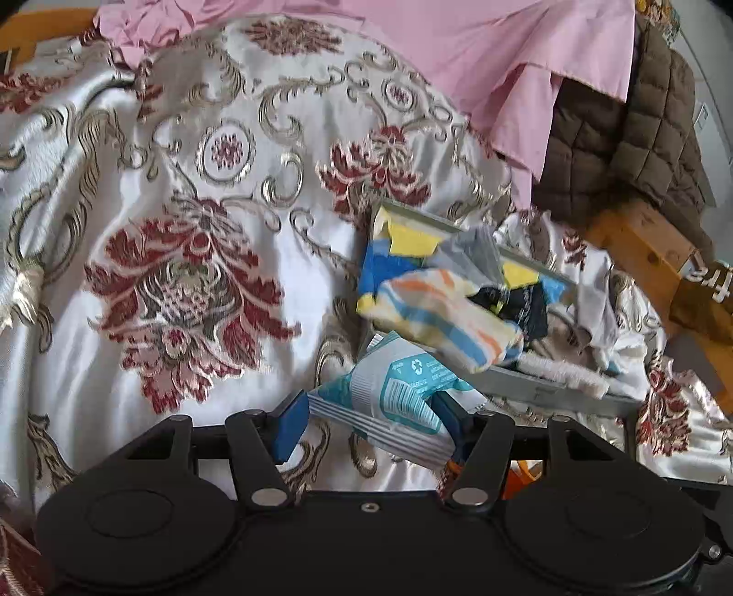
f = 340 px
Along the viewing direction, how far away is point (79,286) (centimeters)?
16.3 cm
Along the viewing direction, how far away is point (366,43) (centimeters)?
46.4 cm
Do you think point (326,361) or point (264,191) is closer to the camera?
Point (326,361)
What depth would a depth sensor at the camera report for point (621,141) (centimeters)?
52.1 cm
